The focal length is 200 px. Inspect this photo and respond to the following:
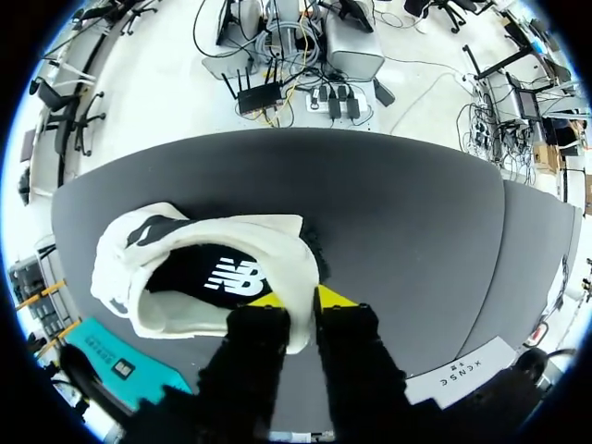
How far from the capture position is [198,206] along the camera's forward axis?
19.1cm

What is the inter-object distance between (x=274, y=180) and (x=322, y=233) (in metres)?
0.070

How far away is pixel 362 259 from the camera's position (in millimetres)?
195

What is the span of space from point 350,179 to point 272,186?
2.98 inches

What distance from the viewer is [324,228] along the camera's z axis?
19.1cm

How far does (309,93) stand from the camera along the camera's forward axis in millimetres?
738

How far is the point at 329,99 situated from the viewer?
2.363 ft

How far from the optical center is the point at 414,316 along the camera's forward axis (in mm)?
206

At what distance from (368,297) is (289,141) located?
0.623 ft

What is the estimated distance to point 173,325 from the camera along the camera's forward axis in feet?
0.357

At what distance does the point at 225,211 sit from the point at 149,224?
8.3cm

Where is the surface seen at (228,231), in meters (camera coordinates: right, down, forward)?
(-0.043, 0.009, 0.113)

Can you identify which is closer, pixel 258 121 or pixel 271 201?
pixel 271 201

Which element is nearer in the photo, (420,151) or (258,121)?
(420,151)

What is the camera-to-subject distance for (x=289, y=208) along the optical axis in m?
0.189

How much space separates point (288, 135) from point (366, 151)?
79 millimetres

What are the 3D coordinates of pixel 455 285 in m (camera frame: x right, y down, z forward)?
(0.219, 0.096, 0.198)

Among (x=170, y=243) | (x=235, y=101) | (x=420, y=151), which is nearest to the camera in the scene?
(x=170, y=243)

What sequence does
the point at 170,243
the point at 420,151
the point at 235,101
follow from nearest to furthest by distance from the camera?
the point at 170,243, the point at 420,151, the point at 235,101

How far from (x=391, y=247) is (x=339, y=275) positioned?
0.064m

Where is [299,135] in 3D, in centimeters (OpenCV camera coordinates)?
(-0.1, -8.0, 17.8)

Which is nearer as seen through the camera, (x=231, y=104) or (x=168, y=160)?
(x=168, y=160)

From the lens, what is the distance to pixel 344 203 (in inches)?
7.36
